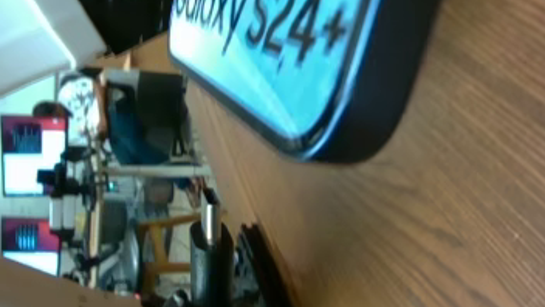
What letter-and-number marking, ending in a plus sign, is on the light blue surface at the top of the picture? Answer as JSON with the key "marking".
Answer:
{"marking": "S24+"}
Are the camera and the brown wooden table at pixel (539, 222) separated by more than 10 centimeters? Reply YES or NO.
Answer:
YES.
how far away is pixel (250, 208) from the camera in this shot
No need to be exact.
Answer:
61 centimeters.
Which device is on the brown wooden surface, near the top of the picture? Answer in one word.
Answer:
Phone
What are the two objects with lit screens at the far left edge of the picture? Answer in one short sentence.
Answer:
They are computer monitors.
